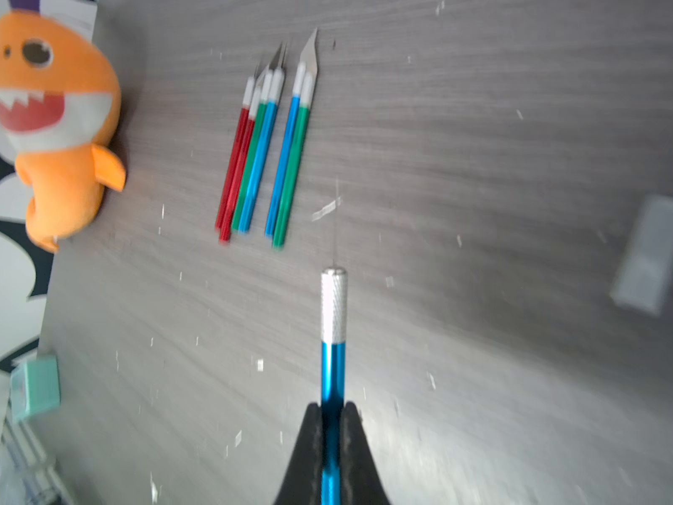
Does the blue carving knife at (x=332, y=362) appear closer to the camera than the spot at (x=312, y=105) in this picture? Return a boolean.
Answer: True
